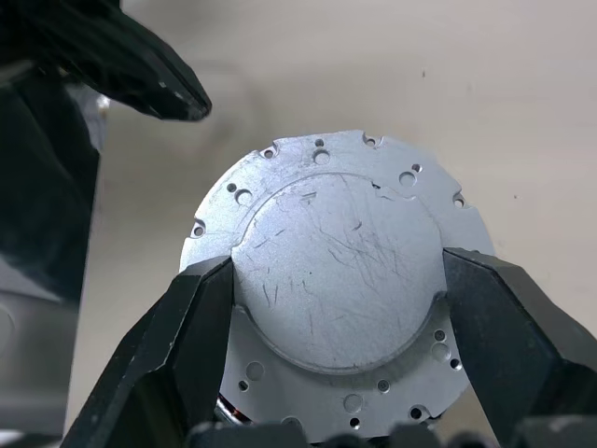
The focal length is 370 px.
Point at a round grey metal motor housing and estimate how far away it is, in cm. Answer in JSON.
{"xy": [337, 223], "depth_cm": 9.9}
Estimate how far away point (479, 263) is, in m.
0.081
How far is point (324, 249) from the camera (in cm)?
9.7
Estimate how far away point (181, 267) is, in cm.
10.3
